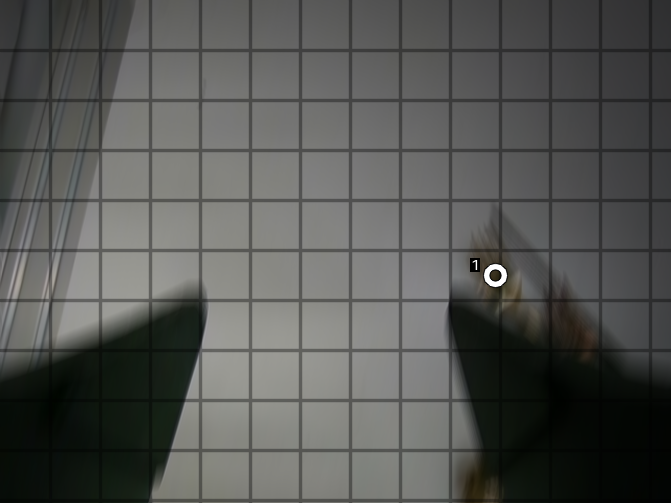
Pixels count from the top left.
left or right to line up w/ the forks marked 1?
Right.
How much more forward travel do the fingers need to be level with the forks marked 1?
Approximately 4 in.
